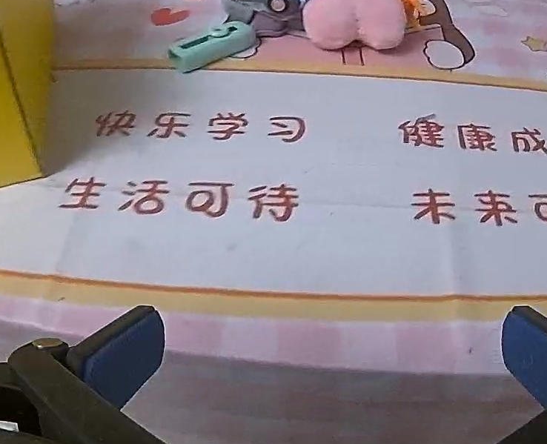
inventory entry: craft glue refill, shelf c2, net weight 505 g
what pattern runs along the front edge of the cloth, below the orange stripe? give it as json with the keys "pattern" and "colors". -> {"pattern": "checked", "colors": ["pink", "white"]}
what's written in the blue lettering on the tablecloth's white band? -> the lettering is red, and the visible part reads 快乐学习, 健康成, 生活可待, 未来可
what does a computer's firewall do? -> it filters network traffic and blocks connections that aren't allowed.
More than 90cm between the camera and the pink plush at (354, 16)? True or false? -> false
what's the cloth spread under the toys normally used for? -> covering and protecting a table
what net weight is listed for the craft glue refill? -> the craft glue refill is listed at 505 g.
